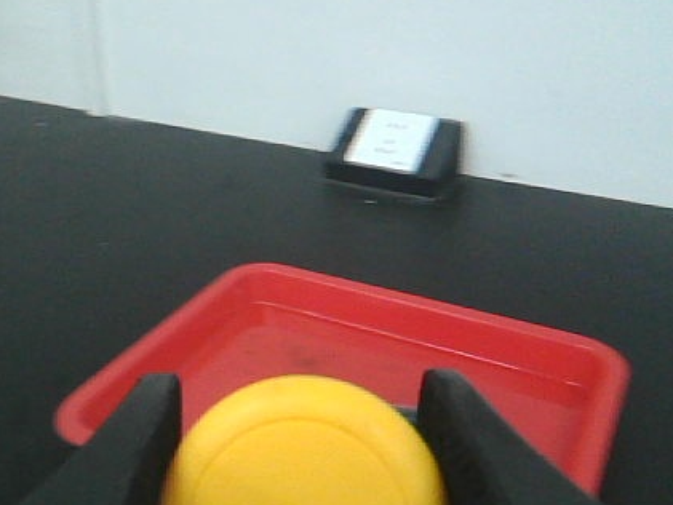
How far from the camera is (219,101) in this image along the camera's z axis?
1115 mm

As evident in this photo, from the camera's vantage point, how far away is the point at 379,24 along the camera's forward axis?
961 mm

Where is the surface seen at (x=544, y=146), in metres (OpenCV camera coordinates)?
(0.242, -0.125, 0.935)

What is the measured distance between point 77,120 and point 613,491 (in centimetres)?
95.0

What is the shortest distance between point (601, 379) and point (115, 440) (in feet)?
1.695

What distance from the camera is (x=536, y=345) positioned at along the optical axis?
610 millimetres

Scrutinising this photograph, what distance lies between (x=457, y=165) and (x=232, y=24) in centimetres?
36.1

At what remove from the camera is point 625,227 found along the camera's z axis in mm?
856

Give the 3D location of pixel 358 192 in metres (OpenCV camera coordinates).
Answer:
(0.027, -0.071, 0.941)

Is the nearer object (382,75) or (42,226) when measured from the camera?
(42,226)

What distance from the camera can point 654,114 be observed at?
868 mm

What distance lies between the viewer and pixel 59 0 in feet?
3.829

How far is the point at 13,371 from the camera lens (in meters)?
0.617

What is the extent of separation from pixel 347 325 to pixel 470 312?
4.10 inches

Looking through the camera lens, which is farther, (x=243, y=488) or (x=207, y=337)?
(x=207, y=337)

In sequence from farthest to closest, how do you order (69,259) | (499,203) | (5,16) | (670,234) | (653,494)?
(5,16), (499,203), (670,234), (69,259), (653,494)

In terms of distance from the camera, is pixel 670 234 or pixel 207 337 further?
pixel 670 234

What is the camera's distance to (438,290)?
0.736 meters

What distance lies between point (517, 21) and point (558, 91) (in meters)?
0.092

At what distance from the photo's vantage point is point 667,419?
0.570m

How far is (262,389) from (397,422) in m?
0.019

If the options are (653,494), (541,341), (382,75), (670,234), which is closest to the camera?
(653,494)

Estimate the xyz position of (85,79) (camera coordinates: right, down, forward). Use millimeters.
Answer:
(-390, -270, 1209)
